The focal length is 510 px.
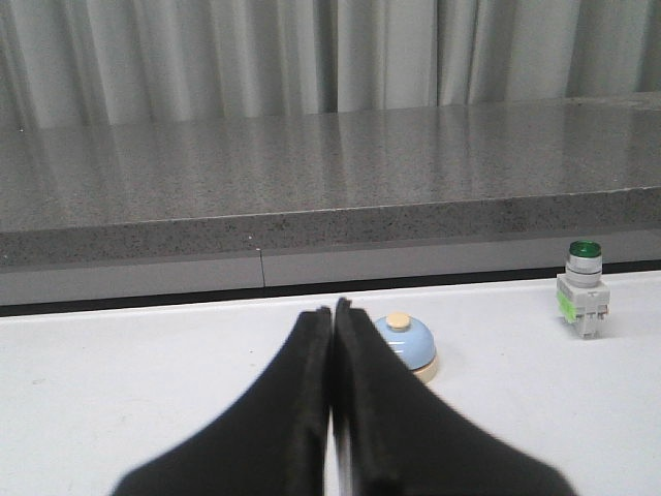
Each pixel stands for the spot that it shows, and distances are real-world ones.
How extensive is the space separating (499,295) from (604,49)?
2.888ft

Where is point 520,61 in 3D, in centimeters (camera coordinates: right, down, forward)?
(41.5, -36.0, 112.2)

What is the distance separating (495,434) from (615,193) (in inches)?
11.29

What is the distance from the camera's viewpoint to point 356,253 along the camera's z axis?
0.542 meters

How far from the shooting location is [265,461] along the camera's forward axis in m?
0.063

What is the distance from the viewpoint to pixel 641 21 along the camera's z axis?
1.063 metres

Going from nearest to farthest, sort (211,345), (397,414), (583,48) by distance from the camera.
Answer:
(397,414), (211,345), (583,48)

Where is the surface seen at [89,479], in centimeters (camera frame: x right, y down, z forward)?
(-15.9, 16.8, 33.6)

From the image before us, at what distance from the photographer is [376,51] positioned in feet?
3.516

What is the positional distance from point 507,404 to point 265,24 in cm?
89.8

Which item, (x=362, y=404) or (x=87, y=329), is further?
(x=87, y=329)

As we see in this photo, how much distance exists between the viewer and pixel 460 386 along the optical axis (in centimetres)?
39.8

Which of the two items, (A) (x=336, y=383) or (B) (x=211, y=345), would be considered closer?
(A) (x=336, y=383)

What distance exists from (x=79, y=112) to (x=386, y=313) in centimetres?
93.5

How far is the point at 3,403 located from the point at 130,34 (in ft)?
2.824

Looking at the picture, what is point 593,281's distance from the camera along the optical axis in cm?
42.6

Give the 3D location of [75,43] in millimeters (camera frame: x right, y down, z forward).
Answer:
(-534, -379, 1068)

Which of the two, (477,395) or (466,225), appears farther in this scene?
(466,225)

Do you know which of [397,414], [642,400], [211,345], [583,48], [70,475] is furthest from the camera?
[583,48]

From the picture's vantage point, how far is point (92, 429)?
37.9cm

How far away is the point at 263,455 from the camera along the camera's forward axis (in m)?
0.064

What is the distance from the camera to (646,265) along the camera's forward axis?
55.0 cm

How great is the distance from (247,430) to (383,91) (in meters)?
1.077
